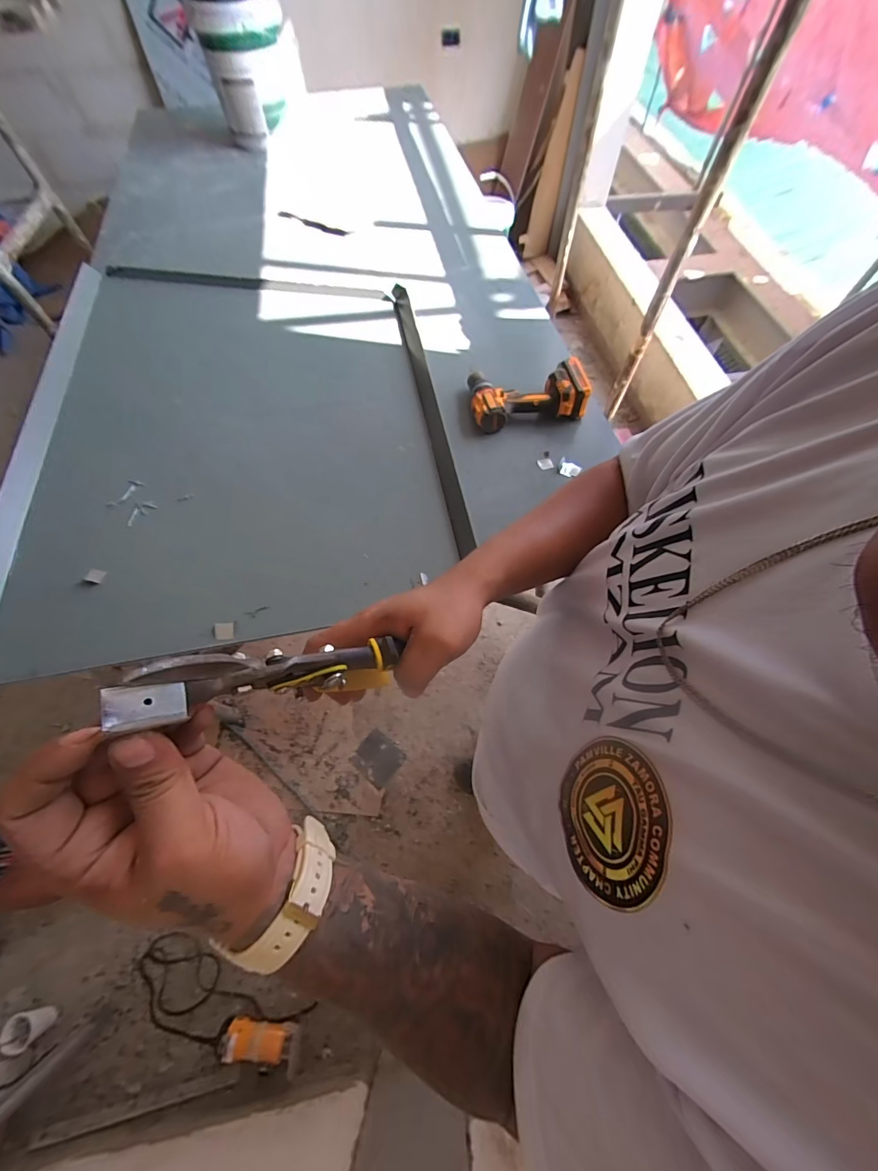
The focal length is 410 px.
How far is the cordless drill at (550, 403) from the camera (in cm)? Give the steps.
Edge pixels: (470, 406), (591, 386)
Physical span: about 26.4 cm
Span in the image = sqrt((591 - 470)^2 + (406 - 386)^2) = 123 px
Depth = focal length * physical span / span in the image = 410 * 26.4 / 123 = 88.0 cm
